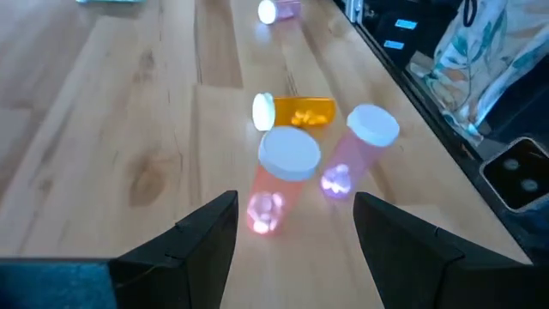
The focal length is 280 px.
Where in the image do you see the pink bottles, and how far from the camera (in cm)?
(287,172), 11.1 cm

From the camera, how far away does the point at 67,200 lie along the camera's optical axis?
5.74 inches

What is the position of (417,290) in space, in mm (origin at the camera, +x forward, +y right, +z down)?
(68, 35, 33)

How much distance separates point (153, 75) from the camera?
0.23 m

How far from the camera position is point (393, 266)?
0.257ft

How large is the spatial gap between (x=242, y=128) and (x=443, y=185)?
6.63 inches

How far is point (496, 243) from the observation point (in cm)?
19.8

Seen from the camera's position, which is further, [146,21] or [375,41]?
[375,41]

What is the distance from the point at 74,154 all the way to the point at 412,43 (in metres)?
0.63

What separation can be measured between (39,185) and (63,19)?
0.619ft

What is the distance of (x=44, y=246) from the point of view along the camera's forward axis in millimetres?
129

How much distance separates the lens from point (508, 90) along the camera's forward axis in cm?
197.6

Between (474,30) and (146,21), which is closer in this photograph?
(146,21)

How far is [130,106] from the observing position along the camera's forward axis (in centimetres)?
20.1

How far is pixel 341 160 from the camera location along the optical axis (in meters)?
0.17

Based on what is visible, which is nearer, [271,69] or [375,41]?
[271,69]

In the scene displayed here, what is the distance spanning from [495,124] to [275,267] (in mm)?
2494

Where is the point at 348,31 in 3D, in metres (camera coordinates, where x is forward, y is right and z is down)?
(0.399, 0.104, -0.181)
